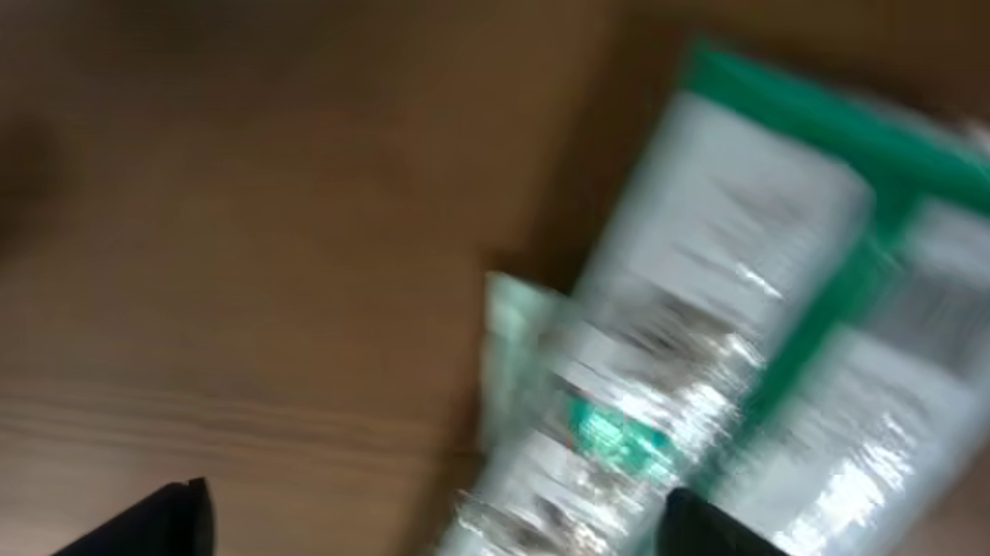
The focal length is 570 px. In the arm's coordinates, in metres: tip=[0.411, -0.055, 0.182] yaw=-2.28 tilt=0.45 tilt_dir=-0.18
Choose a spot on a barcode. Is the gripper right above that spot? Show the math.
Barcode: pixel (929, 322)
Where the gripper would land: (511, 372)
Error right in the image ≈ 0.139 m
Error up in the image ≈ 0.028 m
Image right, in the arm's axes = (cos(yaw), sin(yaw)) = (cos(-2.28), sin(-2.28)) = (-0.651, -0.759)
Image up, in the arm's axes = (-sin(yaw), cos(yaw)) = (0.759, -0.651)
Move = error right · image right + error up · image up = 0.139 · (-0.651, -0.759) + 0.028 · (0.759, -0.651) = (-0.069, -0.124) m
Goal = tip + move = (0.411, -0.055) + (-0.069, -0.124) = (0.342, -0.179) m
Distance to move = √((-0.069)² + (-0.124)²) = 0.142 m
Lined up (within 0.02 m)? 0.142 ≥ 0.02, so no
